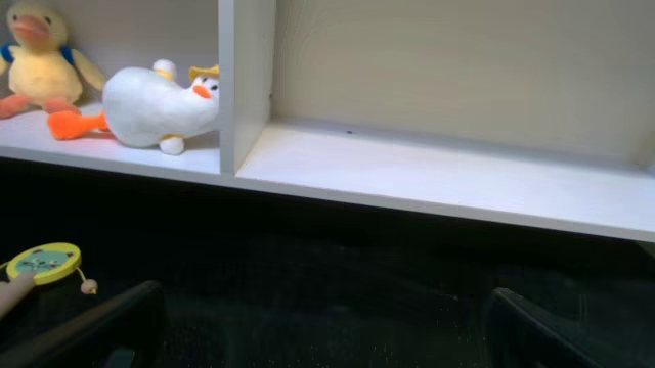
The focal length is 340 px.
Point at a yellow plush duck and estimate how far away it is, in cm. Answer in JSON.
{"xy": [42, 62], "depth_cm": 36.6}
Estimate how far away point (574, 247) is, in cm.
43.1
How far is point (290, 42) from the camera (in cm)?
43.7
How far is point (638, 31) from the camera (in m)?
0.422
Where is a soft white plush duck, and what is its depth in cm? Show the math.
Location: (160, 112)
Opposite edges: (130, 145), (138, 68)
Span in the image = √((138 - 130)² + (145 - 68)²) = 77 px
True span ≈ 7.3 cm
Distance = focal length · true span / span in the image = 340 · 7.3 / 77 = 32.2 cm
